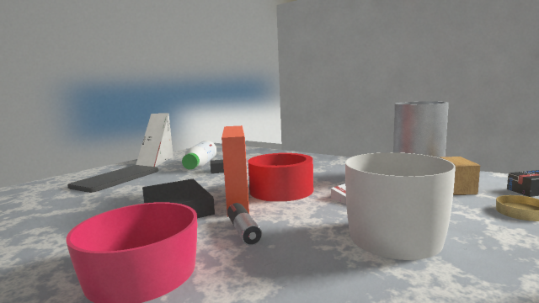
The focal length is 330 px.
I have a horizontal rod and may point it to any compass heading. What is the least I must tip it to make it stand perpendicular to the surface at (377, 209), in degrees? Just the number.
2

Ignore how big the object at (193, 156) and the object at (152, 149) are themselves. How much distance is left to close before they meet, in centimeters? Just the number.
7.3

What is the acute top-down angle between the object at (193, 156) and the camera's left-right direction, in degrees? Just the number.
84

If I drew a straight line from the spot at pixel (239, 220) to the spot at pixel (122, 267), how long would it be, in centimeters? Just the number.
13.2

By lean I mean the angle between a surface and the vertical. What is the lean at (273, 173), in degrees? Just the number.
0

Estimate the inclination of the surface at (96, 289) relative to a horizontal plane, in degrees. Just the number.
82

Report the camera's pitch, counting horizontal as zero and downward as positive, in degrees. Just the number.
11

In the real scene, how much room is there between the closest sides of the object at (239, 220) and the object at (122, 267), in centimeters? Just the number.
4.5

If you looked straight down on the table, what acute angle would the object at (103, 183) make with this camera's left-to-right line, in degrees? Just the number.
62

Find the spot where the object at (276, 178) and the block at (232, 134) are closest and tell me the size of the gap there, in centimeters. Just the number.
0.4

